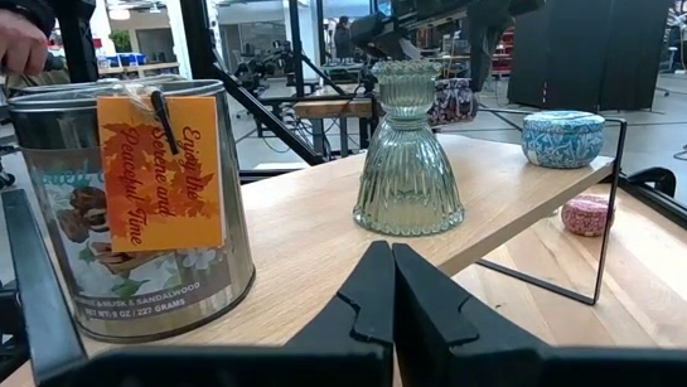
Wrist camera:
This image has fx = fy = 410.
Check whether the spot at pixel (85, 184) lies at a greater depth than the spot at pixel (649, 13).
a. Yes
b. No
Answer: b
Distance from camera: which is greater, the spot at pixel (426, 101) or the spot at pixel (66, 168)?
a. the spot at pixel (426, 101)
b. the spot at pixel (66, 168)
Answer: a
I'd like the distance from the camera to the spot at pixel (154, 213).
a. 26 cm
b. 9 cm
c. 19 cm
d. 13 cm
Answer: d
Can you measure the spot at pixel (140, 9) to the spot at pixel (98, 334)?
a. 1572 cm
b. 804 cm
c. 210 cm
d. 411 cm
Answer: d
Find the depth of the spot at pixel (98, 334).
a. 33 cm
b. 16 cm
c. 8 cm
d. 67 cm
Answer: b
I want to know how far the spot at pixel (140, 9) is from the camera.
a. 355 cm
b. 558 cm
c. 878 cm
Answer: a
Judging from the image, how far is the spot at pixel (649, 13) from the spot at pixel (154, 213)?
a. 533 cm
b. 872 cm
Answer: a
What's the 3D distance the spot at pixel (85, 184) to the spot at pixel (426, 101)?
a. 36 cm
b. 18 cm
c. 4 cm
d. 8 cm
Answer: b
